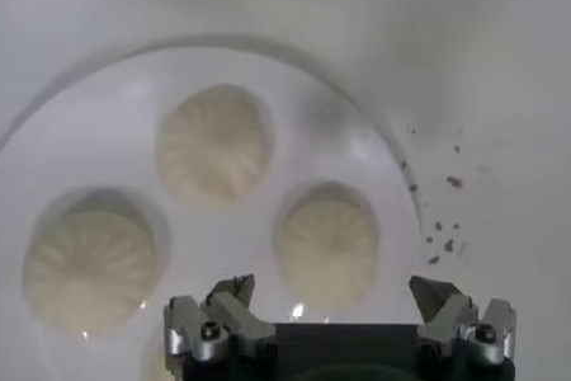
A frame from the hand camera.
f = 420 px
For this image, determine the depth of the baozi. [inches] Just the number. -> 13.2
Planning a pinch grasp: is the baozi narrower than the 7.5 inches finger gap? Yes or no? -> yes
